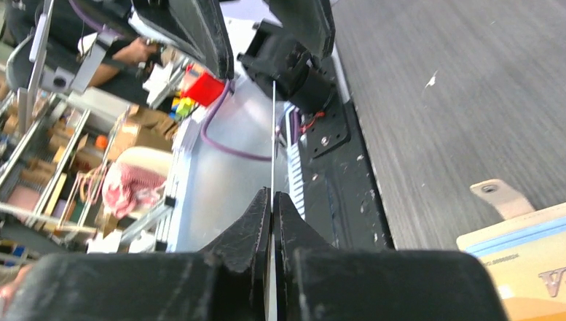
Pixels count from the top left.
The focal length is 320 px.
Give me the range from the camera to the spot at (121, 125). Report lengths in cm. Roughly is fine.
The camera is separated from the spot at (121, 125) by 348 centimeters.

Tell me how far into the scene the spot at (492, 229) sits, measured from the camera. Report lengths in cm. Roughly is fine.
In this image, the depth of the spot at (492, 229) is roughly 26 centimeters.

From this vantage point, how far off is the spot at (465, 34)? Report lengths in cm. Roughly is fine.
Seen from the camera, the spot at (465, 34) lies at a depth of 36 centimeters.

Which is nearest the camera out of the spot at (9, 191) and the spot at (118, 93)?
In the depth comparison of the spot at (9, 191) and the spot at (118, 93), the closer one is the spot at (118, 93).

